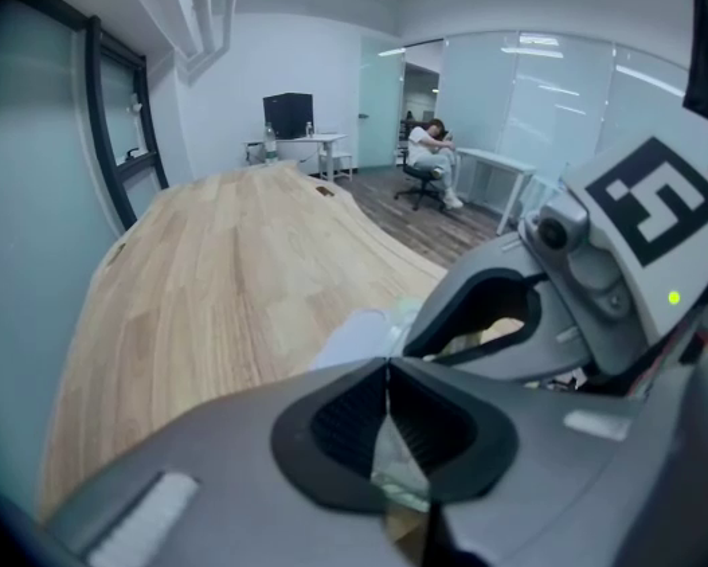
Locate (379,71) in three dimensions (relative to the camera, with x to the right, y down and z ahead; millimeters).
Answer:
(309, -3626, 2369)

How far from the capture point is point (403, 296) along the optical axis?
0.964 ft

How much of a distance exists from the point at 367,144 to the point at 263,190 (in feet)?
11.259

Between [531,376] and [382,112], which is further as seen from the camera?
[382,112]

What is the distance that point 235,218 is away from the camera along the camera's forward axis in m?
0.505

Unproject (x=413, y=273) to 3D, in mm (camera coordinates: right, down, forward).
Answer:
(99, -16, 329)

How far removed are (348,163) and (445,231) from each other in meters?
2.284

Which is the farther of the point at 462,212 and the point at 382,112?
the point at 382,112

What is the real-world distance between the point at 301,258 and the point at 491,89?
330.1 cm

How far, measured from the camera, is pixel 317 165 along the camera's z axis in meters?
2.970

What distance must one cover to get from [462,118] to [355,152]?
1.921m

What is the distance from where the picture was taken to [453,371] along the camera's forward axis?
0.294ft

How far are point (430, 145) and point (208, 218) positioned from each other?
2421 mm

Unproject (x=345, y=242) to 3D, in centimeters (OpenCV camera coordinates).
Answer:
(-1.7, -8.2, 40.0)

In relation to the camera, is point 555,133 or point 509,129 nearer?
point 555,133

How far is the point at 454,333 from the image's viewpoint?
5.45 inches

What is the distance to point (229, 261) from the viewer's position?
36.7 cm

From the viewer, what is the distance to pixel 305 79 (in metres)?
2.073

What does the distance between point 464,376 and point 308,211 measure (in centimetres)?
52.1

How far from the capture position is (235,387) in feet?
0.678

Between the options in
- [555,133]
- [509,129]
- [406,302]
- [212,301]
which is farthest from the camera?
[509,129]

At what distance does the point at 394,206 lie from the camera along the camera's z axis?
2410 mm

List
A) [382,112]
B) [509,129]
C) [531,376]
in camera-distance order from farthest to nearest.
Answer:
[382,112], [509,129], [531,376]
